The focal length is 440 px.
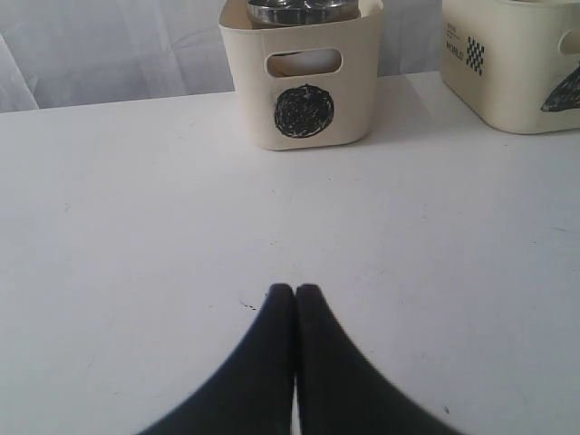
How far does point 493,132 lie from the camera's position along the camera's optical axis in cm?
52.1

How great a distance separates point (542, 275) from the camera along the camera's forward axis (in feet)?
1.095

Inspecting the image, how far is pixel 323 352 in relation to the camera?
82 millimetres

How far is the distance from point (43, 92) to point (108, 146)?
11.66 inches

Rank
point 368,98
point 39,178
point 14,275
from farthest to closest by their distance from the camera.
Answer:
point 39,178 > point 368,98 > point 14,275

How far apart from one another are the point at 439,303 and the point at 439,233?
0.266 ft

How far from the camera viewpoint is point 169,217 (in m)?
0.440

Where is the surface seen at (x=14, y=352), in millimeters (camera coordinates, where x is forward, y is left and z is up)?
(319, 194, -110)

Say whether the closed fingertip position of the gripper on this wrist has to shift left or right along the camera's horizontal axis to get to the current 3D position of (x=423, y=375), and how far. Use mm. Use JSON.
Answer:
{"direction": "right", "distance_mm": 81}

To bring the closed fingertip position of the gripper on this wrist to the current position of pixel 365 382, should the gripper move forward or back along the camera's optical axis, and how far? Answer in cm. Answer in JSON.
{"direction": "back", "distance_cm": 4.7}

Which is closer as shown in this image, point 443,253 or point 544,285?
point 544,285

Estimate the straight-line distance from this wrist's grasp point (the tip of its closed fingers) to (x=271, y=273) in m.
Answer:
0.243

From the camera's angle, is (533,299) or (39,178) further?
(39,178)

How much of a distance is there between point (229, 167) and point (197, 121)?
0.148m

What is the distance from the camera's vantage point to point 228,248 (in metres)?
0.391

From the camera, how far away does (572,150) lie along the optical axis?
473 millimetres

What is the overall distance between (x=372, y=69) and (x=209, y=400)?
0.450 m

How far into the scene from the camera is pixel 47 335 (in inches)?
12.92

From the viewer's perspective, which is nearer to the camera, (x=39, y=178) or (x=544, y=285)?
(x=544, y=285)

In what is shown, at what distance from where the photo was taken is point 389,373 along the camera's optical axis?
0.276 meters

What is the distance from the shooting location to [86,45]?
0.740 m

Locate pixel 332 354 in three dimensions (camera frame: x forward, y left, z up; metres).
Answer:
(0.082, -0.008, -0.029)

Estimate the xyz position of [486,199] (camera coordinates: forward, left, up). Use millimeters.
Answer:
(417, -183, -2)

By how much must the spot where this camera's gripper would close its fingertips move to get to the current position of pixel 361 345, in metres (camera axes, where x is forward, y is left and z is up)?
(0.176, -0.046, -0.066)

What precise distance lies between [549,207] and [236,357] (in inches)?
15.74

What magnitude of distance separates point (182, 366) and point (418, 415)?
0.851 feet

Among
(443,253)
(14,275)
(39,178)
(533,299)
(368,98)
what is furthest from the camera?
(39,178)
